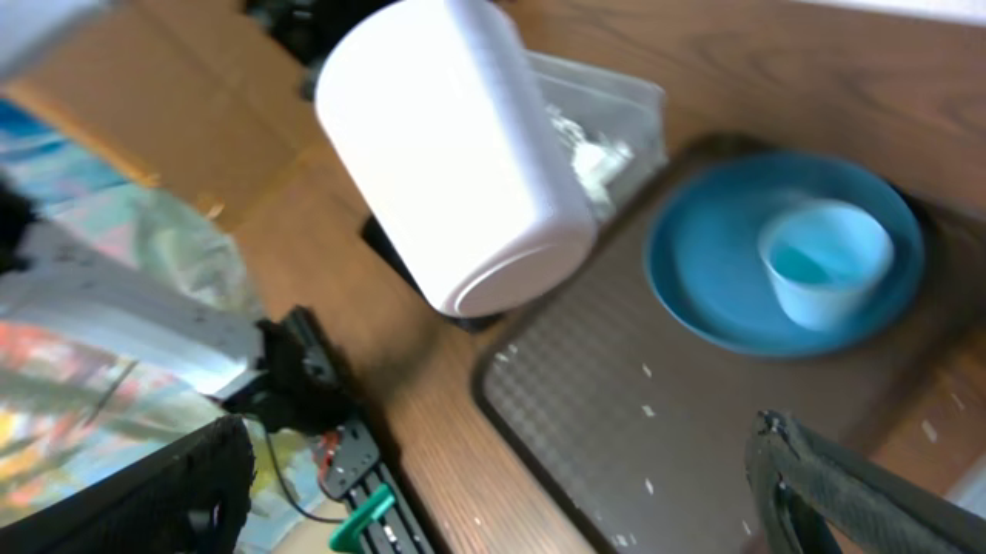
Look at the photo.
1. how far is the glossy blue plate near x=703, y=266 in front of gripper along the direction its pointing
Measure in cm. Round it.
About 37cm
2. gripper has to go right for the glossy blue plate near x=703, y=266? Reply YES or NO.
YES
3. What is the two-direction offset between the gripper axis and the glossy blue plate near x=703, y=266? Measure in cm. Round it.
21cm to the right / 12cm down
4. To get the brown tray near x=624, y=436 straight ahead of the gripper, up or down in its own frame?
Down
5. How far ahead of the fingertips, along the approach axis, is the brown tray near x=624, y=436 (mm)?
About 270mm
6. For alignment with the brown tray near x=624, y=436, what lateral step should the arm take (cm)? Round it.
12cm to the right
